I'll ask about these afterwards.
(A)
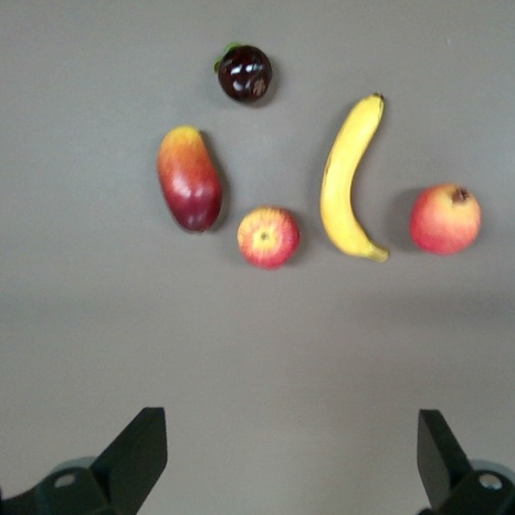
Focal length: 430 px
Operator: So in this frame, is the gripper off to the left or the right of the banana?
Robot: left
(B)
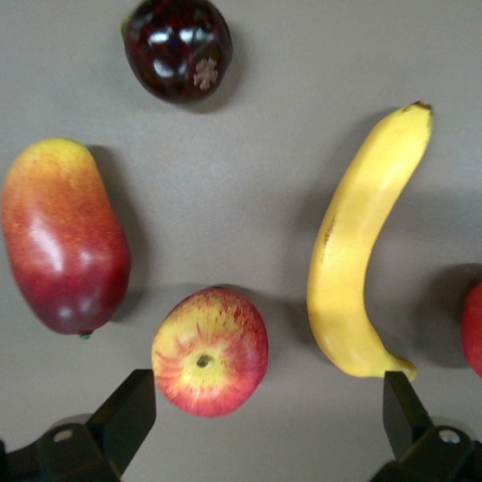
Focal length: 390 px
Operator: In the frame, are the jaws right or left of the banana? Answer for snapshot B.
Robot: left
